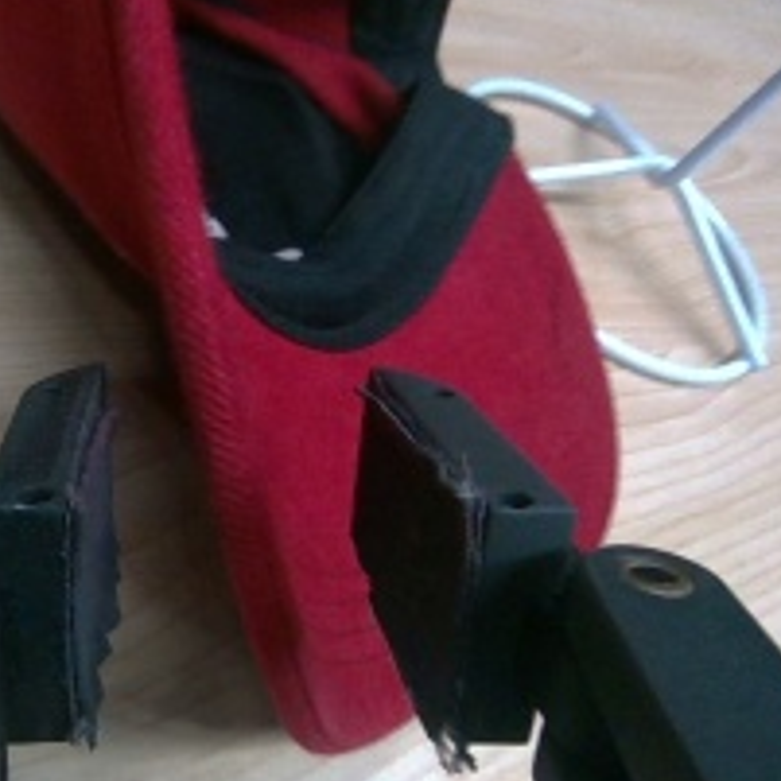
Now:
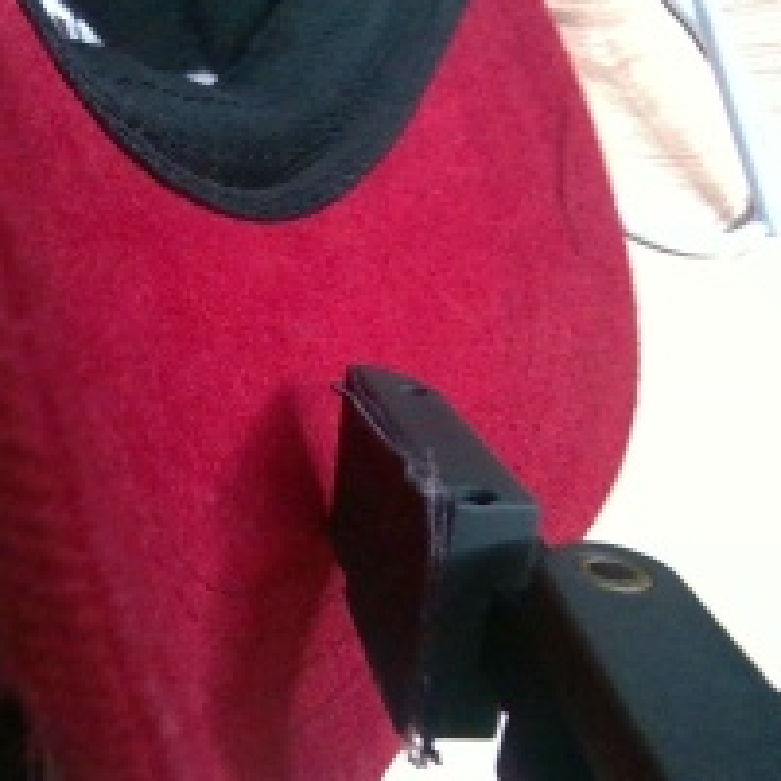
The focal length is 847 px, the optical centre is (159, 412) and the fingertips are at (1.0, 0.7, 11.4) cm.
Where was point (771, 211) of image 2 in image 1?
[755, 351]
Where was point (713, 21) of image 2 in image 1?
[692, 203]
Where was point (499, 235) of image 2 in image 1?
[506, 366]
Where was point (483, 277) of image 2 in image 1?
[493, 395]
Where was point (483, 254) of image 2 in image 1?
[494, 379]
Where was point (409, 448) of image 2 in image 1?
[441, 451]
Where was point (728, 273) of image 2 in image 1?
[715, 400]
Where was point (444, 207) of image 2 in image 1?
[464, 345]
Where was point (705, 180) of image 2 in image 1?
[699, 325]
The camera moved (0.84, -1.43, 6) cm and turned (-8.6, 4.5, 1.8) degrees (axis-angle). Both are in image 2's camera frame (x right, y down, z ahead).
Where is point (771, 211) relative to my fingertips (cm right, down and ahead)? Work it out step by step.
Same point in image 1: (755, 351)
Lens distortion: small
With the camera's turn undone = (755, 351) rotated by (8.6, -4.5, -1.8) degrees = (669, 210)
Shift in x = 669 - 771 = -102 px
Pixels from centre = 669 - 159 = 510 px
Depth = (focal length * move right - pixels from centre * move ahead) / shift = (847 * 0.84 - 510 * 6) / (-102) = (711.48 - 3060) / (-102) = -2348.52 / (-102) = 23.0 cm
Right of the camera ≈ 16.8 cm
Down from the camera ≈ -5.5 cm
Offset = (right, down, depth) - fingertips = (16.8, -5.5, 23.0) - (1.0, 0.7, 11.4) = (15.8, -6.2, 11.6) cm
Would closing now pinch that exact spot? no
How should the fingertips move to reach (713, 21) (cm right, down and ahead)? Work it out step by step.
Same point in image 1: (692, 203)
Lens distortion: small
With the camera's turn undone = (692, 203) rotated by (8.6, -4.5, -1.8) degrees = (618, 59)
Shift in x = 618 - 713 = -95 px
Pixels from centre = 618 - 159 = 459 px
Depth = (focal length * move right - pixels from centre * move ahead) / shift = (847 * 0.84 - 459 * 6) / (-95) = (711.48 - 2754) / (-95) = -2042.52 / (-95) = 21.5 cm
Right of the camera ≈ 14.2 cm
Down from the camera ≈ -10.1 cm
Offset = (right, down, depth) - fingertips = (14.2, -10.1, 21.5) - (1.0, 0.7, 11.4) = (13.2, -10.8, 10.1) cm
Would closing now pinch that exact spot? no
